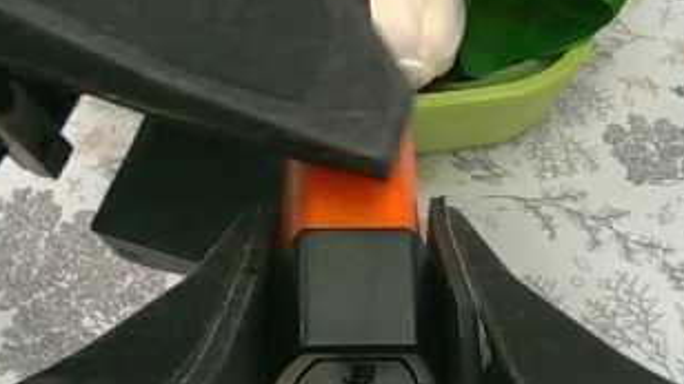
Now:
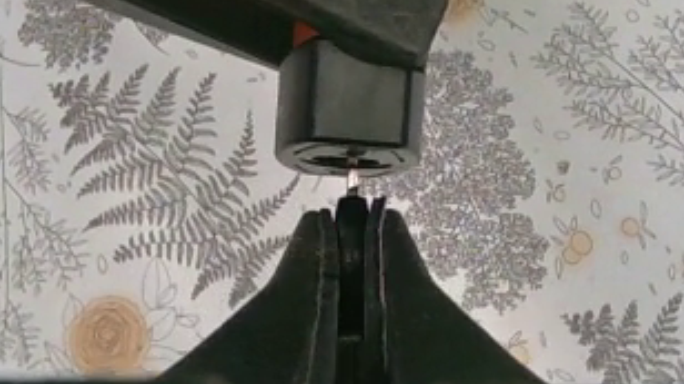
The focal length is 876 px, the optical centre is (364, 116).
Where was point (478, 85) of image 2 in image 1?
hidden
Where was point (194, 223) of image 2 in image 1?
out of view
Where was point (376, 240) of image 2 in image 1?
on the gripper
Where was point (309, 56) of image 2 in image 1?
moved
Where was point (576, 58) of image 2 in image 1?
hidden
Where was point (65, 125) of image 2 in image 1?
out of view
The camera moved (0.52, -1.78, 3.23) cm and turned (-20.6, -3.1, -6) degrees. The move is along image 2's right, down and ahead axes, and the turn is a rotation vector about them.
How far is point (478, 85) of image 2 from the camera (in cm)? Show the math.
In image 1: hidden, so can't triangulate
Depth by eye ≈ 43.4 cm
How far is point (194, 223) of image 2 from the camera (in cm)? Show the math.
In image 1: out of view, so can't triangulate
Depth by eye ≈ 42.8 cm
